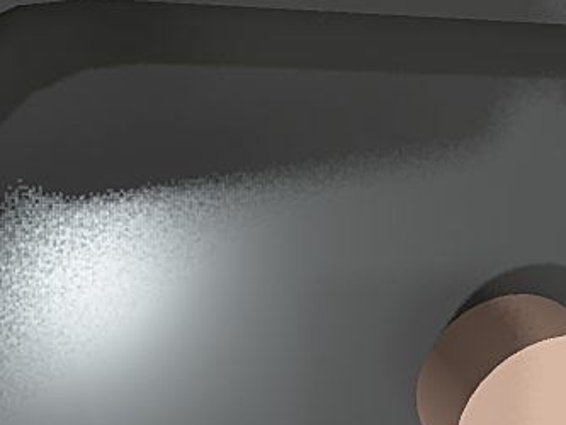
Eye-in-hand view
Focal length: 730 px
For this image, determine the depth of the cylinder at pixel 531,407. [cm]
15.2 cm
Camera-to-tray at pixel 283,249 range in cm?
15.5 cm
the depth at the point at 283,419 in cm?
16.7 cm
